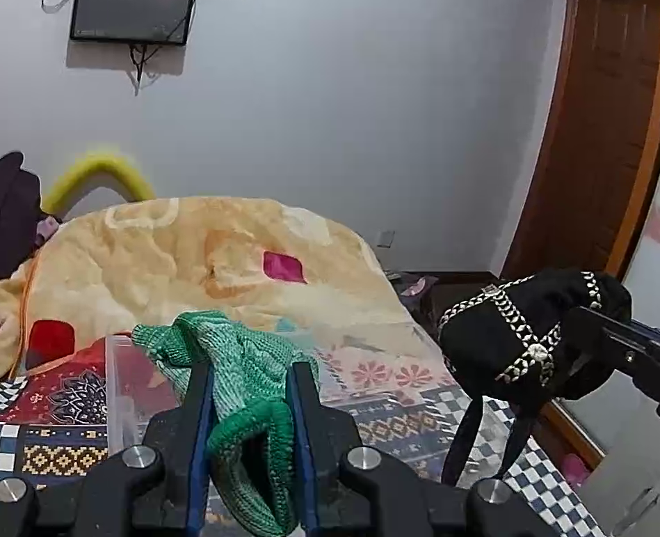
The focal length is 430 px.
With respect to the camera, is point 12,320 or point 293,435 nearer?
point 293,435

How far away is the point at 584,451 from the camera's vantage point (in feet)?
4.031

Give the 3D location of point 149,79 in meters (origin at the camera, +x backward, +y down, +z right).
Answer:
(-1.281, -0.659, -0.599)

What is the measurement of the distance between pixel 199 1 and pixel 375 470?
5.113ft

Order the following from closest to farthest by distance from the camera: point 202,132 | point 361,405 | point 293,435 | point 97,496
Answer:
point 97,496
point 293,435
point 361,405
point 202,132

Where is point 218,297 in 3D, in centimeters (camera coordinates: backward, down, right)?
(-70.3, 4.8, -18.6)

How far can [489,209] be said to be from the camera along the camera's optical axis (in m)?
2.290

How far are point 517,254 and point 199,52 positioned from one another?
1970 mm

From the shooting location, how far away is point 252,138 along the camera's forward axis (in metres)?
1.550

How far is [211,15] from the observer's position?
1265 mm

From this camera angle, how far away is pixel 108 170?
1.343 m

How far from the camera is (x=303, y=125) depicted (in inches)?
63.39

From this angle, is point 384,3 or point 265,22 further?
point 384,3

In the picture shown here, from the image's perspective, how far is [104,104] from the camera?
49.08 inches

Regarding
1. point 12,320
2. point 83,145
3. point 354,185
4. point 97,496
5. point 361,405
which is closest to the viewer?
point 97,496

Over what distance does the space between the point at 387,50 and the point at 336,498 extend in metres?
1.813

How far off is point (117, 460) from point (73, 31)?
1457 mm

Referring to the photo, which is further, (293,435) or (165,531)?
(293,435)

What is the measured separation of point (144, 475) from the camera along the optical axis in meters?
0.069

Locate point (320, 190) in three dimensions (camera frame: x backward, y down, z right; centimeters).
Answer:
(-177.5, -32.5, -3.7)

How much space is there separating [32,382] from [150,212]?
48.6 centimetres

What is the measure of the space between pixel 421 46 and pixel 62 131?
1.486 metres

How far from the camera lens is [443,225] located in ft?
7.149
